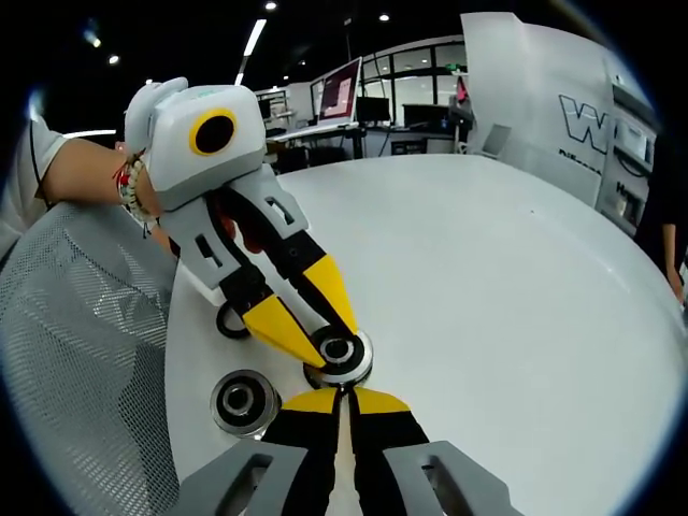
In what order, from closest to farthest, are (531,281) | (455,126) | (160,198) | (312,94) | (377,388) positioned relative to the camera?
1. (160,198)
2. (377,388)
3. (531,281)
4. (455,126)
5. (312,94)

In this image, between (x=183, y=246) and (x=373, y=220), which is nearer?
(x=183, y=246)

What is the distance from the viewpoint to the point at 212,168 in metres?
0.099

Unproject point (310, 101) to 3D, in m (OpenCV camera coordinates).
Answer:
(-0.833, -4.053, 4.084)

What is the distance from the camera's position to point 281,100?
3930mm

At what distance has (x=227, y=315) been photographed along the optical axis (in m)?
0.177

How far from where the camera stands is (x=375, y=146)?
181.5 centimetres

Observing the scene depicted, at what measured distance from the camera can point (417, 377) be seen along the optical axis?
12.7 cm

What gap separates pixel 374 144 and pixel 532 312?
6.760ft

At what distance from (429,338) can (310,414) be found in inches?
4.00

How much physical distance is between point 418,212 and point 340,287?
230 mm

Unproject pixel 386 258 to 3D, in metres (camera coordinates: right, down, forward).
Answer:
(0.040, -0.018, 0.225)

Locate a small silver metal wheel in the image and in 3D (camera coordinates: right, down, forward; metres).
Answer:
(345, 354), at (0.000, 0.045, 0.124)

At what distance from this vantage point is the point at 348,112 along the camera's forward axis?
22.50 inches

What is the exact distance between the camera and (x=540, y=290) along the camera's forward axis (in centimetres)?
17.1

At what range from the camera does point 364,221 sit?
290 millimetres

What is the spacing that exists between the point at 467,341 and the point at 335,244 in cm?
16.7

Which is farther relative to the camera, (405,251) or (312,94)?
(312,94)
